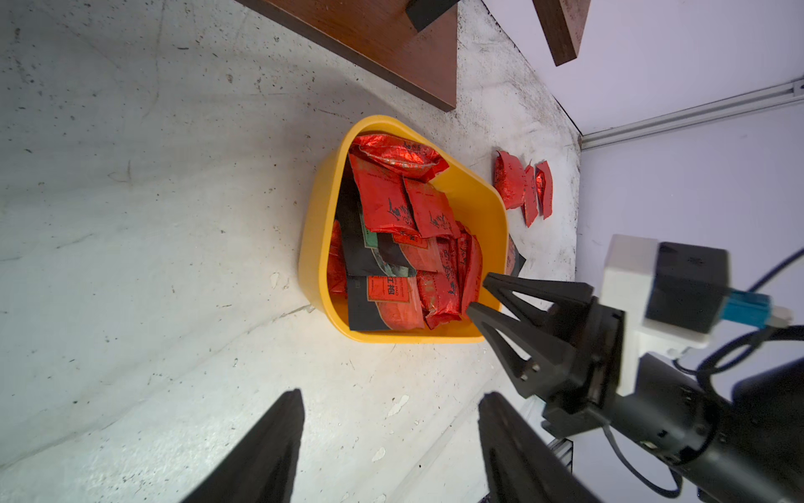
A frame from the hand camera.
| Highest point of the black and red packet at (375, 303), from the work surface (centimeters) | 6.3 |
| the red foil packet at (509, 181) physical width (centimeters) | 5.1 |
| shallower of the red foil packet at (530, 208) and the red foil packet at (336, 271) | red foil packet at (336, 271) |
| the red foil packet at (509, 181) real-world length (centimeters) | 8.2 |
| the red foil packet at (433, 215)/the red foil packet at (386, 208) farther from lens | red foil packet at (433, 215) |
